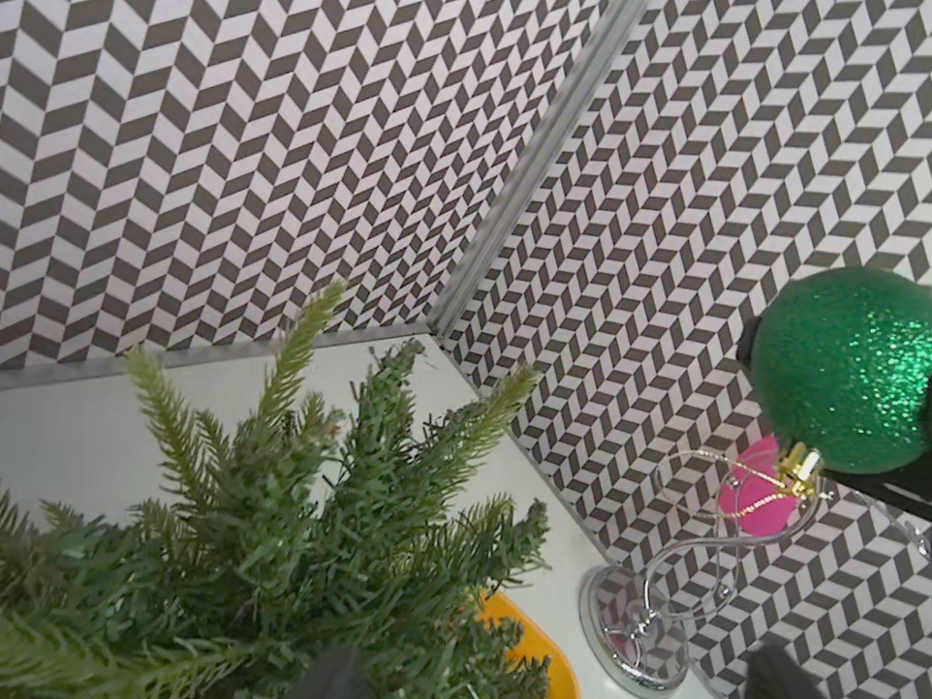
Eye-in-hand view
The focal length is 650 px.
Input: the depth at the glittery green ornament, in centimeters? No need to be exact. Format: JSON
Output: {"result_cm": 18}
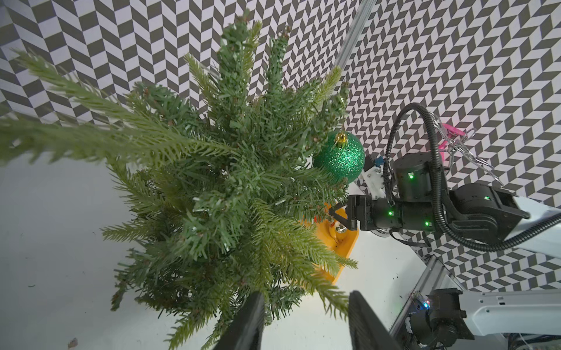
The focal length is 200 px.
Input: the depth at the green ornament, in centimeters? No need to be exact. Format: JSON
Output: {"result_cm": 20}
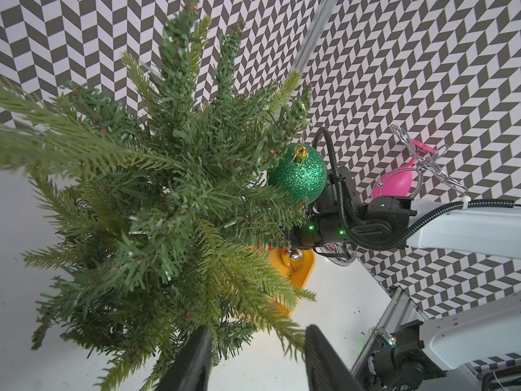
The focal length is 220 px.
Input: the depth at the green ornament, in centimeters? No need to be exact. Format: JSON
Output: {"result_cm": 19}
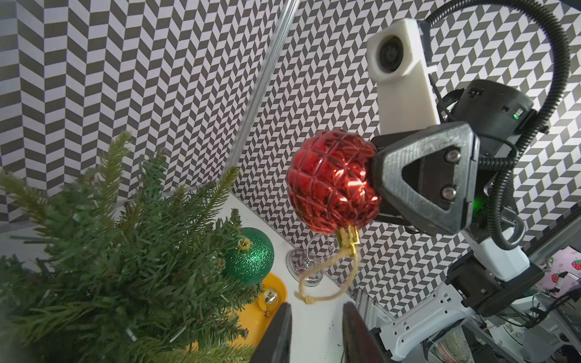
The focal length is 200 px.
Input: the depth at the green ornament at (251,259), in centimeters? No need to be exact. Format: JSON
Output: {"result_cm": 20}
